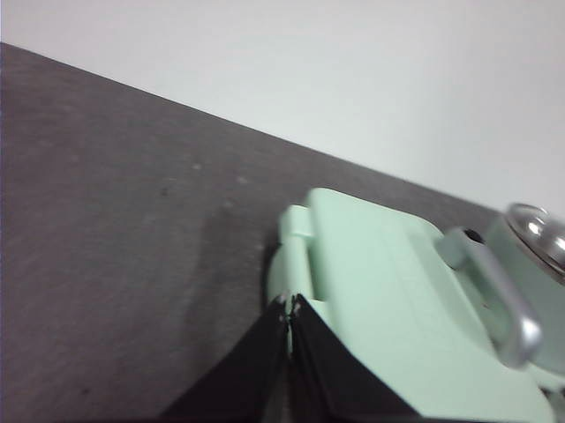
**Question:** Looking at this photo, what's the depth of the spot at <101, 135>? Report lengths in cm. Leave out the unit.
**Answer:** 51.5

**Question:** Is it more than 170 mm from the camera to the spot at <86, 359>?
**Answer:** yes

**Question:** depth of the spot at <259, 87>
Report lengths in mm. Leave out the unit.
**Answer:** 688

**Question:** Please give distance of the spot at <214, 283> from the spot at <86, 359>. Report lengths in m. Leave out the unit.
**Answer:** 0.128

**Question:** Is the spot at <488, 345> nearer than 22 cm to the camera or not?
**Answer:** no

